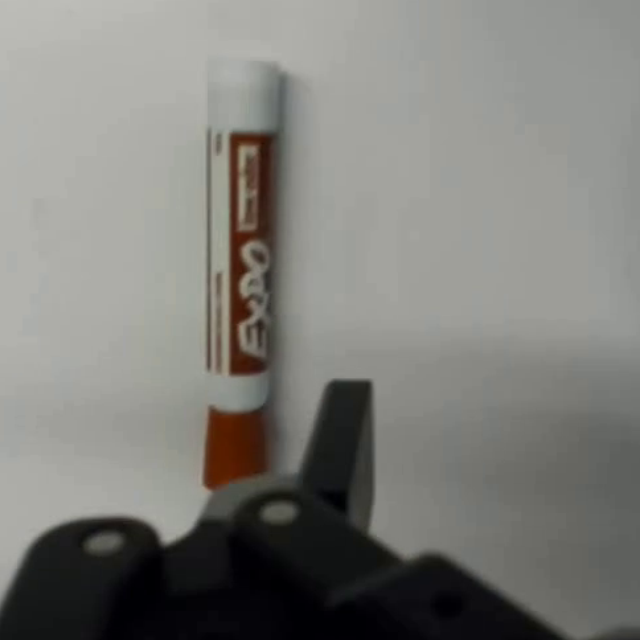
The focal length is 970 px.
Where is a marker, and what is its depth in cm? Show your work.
Pixel: (243, 83)
Opposite edges: (208, 273), (271, 274)
Span in the image = √((271 - 208)² + (274 - 273)²) = 63 px
True span ≈ 1.6 cm
Distance = focal length × true span / span in the image = 970 × 1.6 / 63 = 24.6 cm
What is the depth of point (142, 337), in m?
0.270
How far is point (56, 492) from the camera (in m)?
0.277
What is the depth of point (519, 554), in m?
0.297
